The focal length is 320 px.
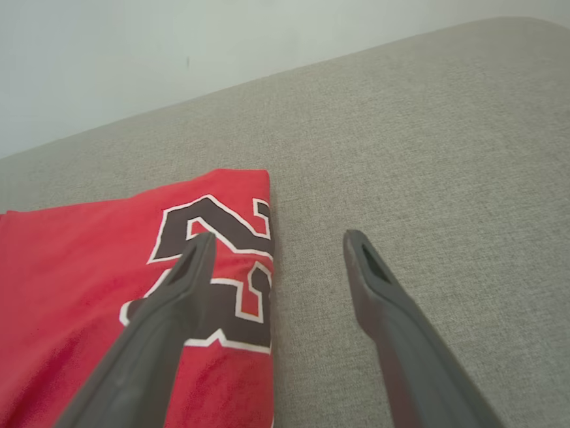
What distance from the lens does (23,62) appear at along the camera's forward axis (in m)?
0.517

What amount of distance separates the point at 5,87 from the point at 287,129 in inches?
21.80

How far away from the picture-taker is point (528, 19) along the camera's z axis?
1.259 feet

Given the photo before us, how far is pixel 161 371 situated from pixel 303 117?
263mm

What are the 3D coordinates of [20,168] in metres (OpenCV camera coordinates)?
(-0.305, -0.052, 0.370)

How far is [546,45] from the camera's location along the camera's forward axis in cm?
30.8

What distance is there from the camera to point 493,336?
143mm

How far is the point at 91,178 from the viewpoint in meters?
0.309

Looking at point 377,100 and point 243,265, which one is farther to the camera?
point 377,100

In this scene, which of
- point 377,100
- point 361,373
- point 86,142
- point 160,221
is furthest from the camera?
point 86,142

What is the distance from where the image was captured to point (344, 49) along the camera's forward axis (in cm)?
53.6

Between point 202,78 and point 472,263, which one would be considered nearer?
point 472,263

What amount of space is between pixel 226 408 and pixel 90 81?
0.598 metres

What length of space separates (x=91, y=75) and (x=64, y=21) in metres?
0.081

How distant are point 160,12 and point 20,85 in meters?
0.278

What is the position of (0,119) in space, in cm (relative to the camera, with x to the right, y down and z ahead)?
(-51.1, -17.0, 57.4)

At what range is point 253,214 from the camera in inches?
7.12

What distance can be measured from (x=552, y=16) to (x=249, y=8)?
19.49 inches

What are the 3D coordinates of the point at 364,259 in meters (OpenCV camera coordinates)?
(0.024, 0.013, 0.094)

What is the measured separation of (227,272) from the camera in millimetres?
152

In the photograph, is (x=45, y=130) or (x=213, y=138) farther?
(x=45, y=130)

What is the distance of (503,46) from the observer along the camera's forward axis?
1.048 feet

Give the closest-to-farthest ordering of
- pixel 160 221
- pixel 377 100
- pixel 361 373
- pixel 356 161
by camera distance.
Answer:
pixel 361 373 < pixel 160 221 < pixel 356 161 < pixel 377 100
